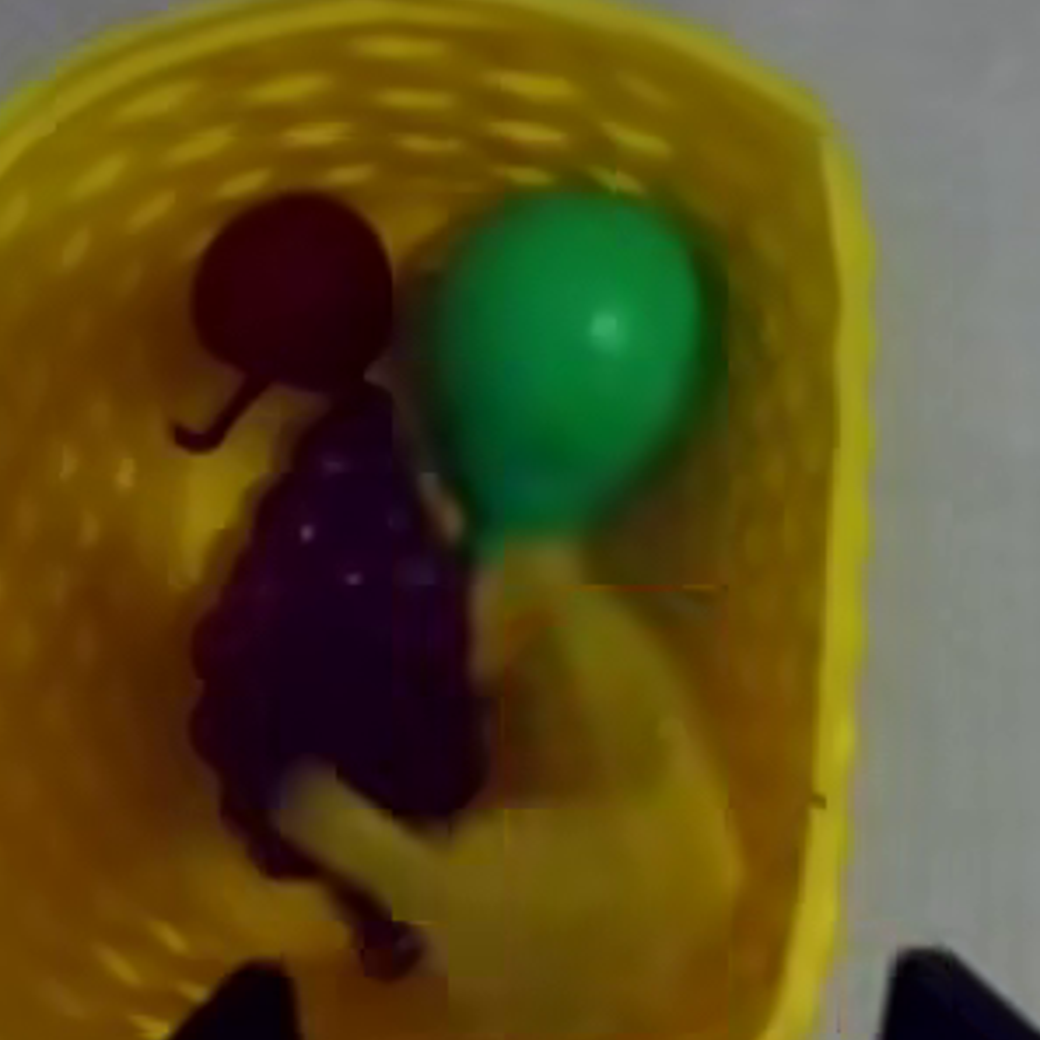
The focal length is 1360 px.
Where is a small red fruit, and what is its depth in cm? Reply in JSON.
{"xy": [295, 278], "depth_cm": 30.0}
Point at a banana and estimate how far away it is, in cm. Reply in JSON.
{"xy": [597, 863], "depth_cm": 28.9}
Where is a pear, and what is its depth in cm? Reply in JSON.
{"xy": [579, 334], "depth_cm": 27.6}
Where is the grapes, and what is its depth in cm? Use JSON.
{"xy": [337, 632], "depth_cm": 30.3}
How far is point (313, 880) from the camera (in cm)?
31.3
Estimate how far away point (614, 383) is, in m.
0.278
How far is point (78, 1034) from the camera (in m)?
0.252
